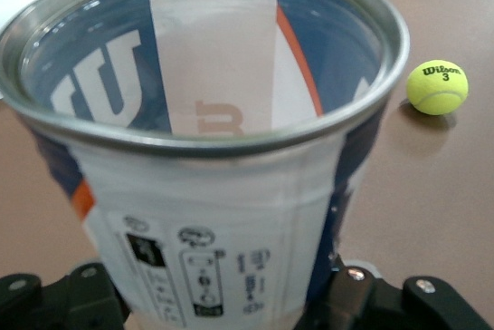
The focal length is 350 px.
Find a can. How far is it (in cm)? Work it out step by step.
Pixel: (204, 194)
Opposite edges: (36, 141), (374, 141)
Size in pixels = 374 - 36 = 338 px
Real size ≈ 7.3 cm
Depth = focal length · real size / size in pixels = 350 · 7.3 / 338 = 7.6 cm
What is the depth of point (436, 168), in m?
0.370
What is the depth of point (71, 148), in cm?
6.6
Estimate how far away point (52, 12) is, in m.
0.113
